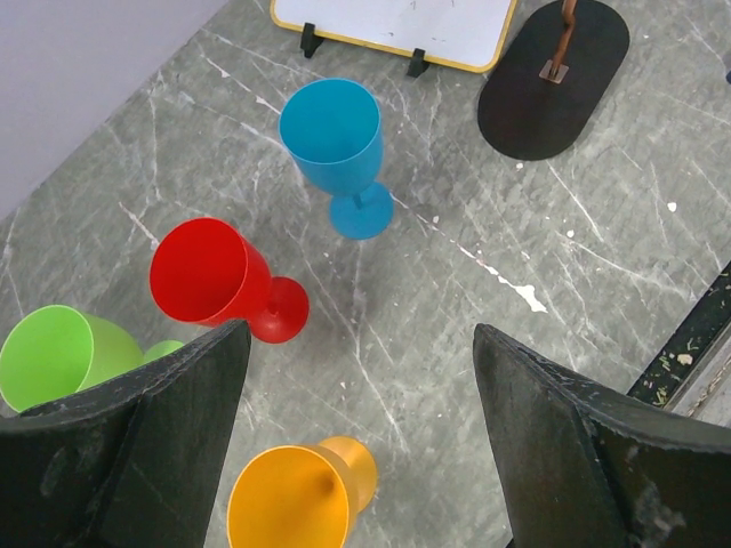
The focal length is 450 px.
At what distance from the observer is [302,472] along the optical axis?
36.8 cm

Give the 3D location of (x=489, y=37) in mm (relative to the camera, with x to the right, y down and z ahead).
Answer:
(141, -271, 501)

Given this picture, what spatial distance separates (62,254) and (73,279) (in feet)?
0.136

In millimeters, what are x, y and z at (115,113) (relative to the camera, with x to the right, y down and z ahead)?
(-344, -226, 613)

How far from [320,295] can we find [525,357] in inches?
15.42

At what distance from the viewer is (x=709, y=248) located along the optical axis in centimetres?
44.3

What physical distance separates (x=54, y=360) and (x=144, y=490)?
0.374 meters

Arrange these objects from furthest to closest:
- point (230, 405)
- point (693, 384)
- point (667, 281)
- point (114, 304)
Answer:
point (114, 304), point (667, 281), point (693, 384), point (230, 405)

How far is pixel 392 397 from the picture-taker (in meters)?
0.452

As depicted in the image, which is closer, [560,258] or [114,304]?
[560,258]

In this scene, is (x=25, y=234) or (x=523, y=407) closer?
(x=523, y=407)

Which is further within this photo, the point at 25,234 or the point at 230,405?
the point at 25,234

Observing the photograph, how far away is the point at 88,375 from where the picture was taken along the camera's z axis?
1.083ft

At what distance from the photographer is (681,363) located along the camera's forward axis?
0.432 metres

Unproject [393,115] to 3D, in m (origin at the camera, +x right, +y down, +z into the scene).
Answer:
(0.035, -0.195, 0.542)

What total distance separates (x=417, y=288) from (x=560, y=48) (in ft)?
0.961

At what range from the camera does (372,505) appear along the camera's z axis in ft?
1.404

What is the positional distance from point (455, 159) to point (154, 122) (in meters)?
0.402

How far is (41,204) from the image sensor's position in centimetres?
59.0

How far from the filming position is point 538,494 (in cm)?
9.8

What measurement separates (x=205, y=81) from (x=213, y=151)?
112 mm

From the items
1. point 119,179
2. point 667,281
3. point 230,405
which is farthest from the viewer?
point 119,179

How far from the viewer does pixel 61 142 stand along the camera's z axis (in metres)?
0.588
